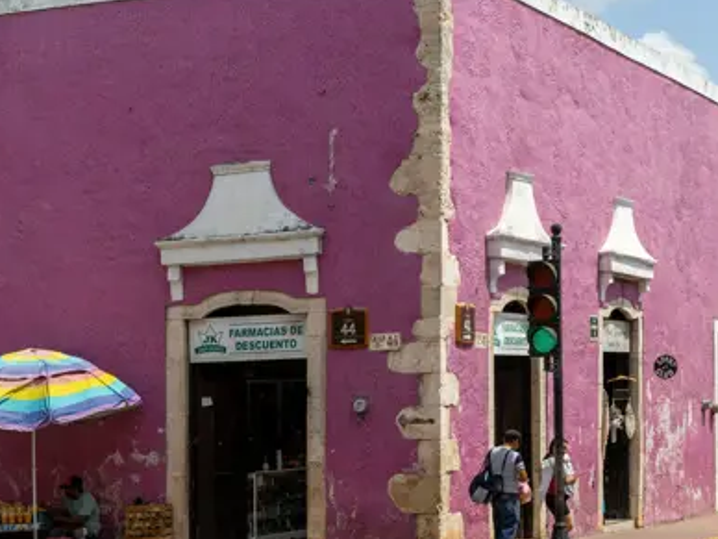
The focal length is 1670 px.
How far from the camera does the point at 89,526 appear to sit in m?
19.4

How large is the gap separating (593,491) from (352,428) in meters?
4.81

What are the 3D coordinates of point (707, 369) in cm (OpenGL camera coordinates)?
(547, -157, -2633)

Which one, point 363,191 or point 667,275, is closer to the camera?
point 363,191

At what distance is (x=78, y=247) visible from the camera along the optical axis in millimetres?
20173

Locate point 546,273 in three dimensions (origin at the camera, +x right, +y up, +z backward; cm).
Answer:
(194, -4, -1734)

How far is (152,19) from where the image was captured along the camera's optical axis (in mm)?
19865

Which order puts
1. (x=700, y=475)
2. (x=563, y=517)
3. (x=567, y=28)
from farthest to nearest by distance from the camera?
(x=700, y=475) > (x=567, y=28) > (x=563, y=517)

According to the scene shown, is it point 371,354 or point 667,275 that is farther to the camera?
point 667,275

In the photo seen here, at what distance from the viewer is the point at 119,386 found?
19277mm

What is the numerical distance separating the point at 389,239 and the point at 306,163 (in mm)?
1356

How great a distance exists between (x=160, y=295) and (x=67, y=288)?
131cm

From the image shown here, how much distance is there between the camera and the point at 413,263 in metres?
18.5

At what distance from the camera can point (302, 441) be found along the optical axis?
2006 cm

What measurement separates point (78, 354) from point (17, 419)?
192cm

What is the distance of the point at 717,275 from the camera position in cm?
2692

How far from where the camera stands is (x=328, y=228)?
18.9 meters

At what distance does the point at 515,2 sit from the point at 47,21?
5.69 metres

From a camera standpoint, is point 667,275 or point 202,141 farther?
point 667,275

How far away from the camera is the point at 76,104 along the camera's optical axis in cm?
2024

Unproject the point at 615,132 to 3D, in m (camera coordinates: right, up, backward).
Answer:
(3.52, 1.88, -23.12)

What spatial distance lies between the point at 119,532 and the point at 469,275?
513cm

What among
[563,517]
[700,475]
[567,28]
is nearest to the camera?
[563,517]
